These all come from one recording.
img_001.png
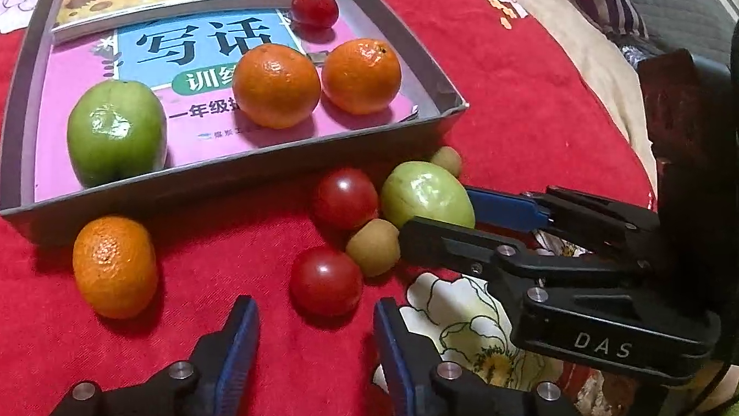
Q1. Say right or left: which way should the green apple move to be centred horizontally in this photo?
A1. Right

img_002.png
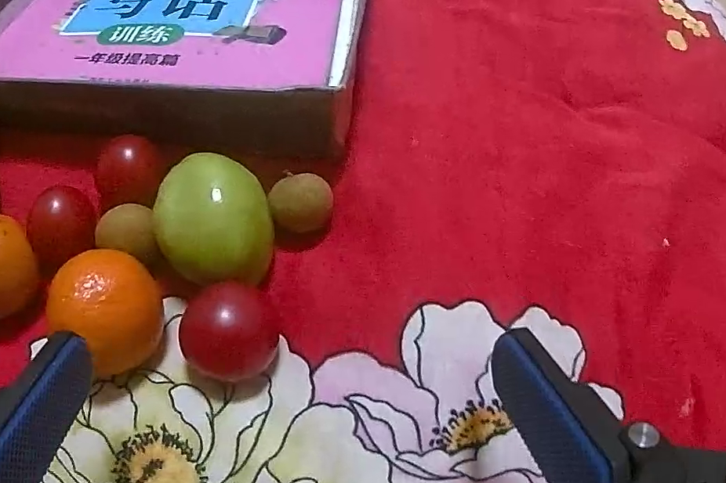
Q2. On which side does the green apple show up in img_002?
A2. Left

